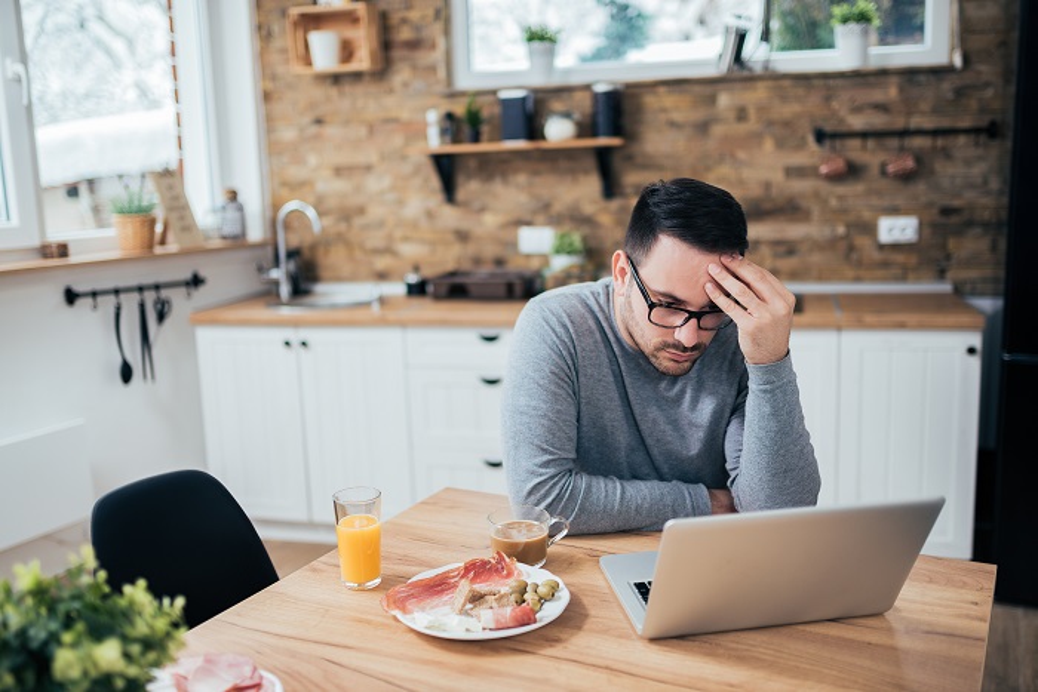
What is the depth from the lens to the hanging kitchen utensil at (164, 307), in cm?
352.9
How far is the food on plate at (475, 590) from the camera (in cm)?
132.7
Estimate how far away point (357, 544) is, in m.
1.423
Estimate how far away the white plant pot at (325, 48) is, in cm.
387.9
